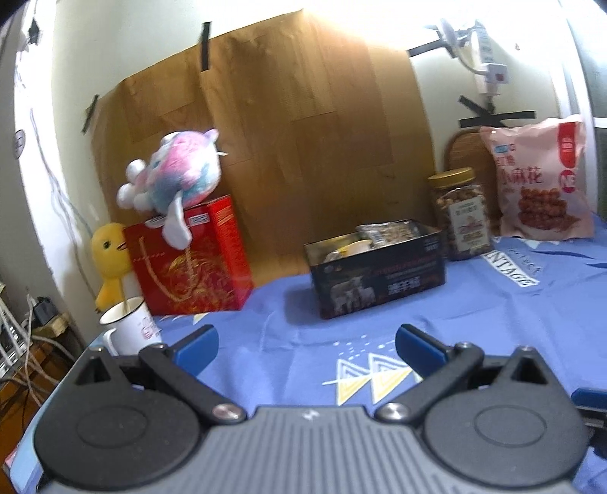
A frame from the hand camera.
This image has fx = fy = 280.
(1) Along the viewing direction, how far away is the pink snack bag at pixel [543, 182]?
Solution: The camera is 13.9 inches from the pink snack bag at pixel [543, 182].
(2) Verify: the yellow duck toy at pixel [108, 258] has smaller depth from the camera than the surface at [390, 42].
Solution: no
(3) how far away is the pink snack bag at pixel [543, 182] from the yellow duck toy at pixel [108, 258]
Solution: Close to 33.3 inches.
